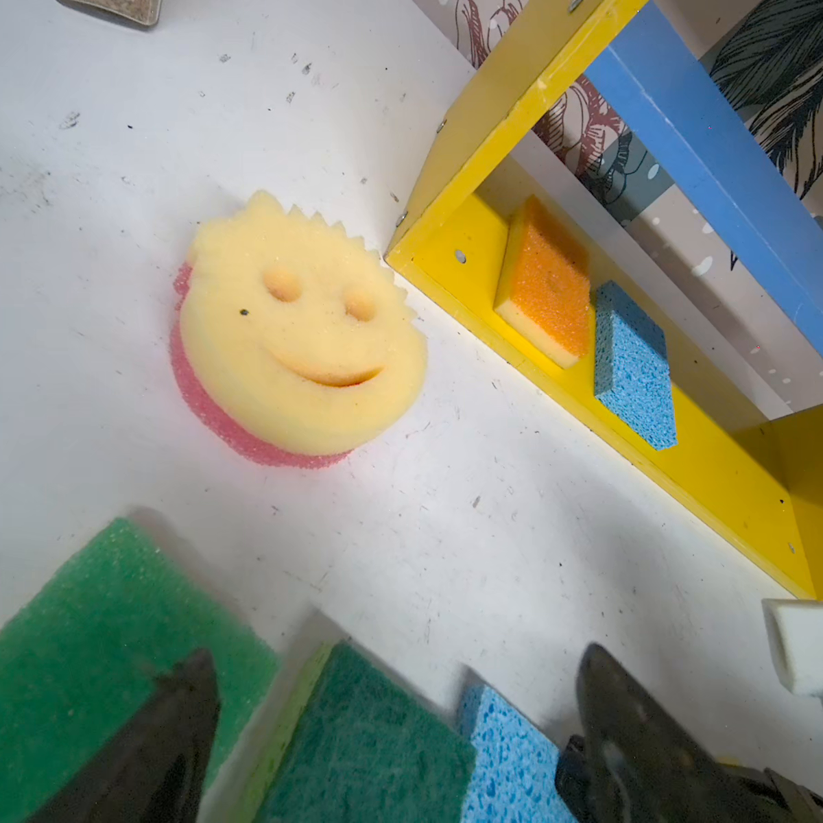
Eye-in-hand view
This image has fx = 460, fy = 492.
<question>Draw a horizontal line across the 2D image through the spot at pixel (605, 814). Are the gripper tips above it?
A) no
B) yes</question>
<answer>B)</answer>
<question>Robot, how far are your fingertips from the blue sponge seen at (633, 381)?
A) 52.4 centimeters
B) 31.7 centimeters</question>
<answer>B)</answer>
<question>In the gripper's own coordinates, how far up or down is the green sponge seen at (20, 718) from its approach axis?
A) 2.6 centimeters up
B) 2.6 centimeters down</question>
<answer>B)</answer>
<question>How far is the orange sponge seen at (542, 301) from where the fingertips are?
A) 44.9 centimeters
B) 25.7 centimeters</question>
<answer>B)</answer>
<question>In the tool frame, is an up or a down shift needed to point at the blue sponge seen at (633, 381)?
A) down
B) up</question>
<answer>A)</answer>
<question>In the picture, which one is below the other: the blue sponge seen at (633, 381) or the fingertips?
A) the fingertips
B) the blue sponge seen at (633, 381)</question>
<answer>A)</answer>
